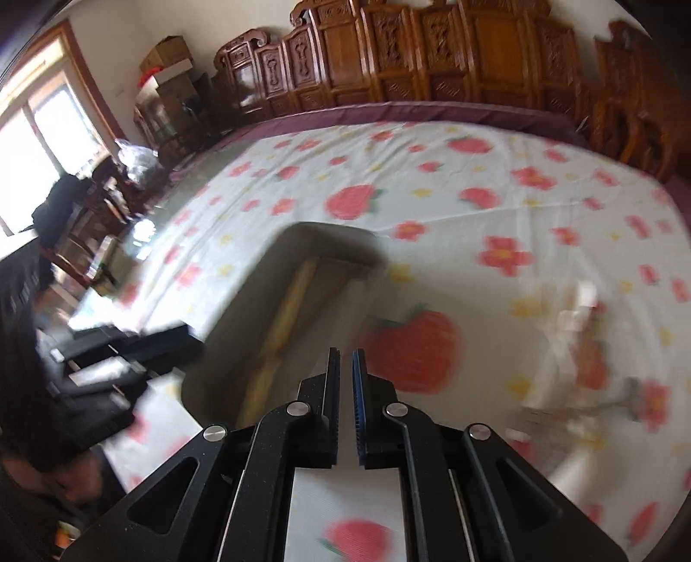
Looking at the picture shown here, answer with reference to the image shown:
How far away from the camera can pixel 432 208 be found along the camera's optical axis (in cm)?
30.6

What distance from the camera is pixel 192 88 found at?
1246 millimetres

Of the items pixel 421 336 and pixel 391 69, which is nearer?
pixel 421 336

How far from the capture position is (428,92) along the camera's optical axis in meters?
0.856

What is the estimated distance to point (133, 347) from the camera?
0.432 feet

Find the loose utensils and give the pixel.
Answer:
(574, 328)

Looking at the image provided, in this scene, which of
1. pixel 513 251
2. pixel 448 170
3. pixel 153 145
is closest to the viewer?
pixel 513 251

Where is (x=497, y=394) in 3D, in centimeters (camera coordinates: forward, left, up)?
(17.0, -11.9, -7.9)

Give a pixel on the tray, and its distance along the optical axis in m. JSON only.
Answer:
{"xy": [242, 311], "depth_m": 0.242}

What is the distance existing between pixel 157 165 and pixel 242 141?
766mm

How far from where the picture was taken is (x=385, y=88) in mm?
931

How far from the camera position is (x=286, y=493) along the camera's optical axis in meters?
0.050

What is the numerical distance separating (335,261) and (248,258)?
0.132 meters

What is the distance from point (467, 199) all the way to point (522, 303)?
0.159m

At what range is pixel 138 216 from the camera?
1097 millimetres

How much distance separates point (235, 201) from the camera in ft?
1.525

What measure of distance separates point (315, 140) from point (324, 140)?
26mm

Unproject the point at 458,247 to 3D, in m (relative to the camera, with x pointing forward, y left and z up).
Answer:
(0.261, -0.121, 0.046)

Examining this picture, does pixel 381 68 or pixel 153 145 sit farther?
pixel 153 145
